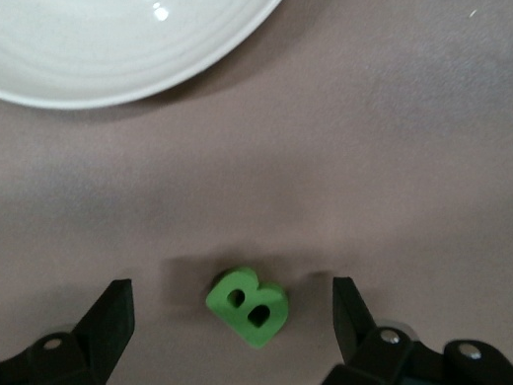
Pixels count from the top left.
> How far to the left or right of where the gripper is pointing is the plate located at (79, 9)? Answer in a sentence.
The lateral move that lines the hand up with the plate is 6.5 cm to the left.
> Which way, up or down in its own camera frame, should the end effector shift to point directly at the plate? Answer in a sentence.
For the fingers to point right at the plate, the wrist-cam view says move up.
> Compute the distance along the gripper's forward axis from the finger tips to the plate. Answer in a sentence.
The remaining forward travel before the fingers are even with the plate is 1.2 cm.
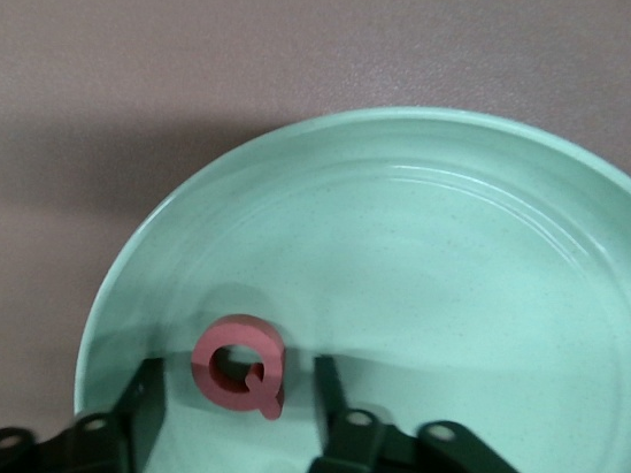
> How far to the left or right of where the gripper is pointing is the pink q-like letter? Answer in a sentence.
The lateral move that lines the hand up with the pink q-like letter is 0.8 cm to the right.
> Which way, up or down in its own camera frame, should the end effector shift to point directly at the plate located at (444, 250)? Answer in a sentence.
For the fingers to point right at the plate, the wrist-cam view says move up.
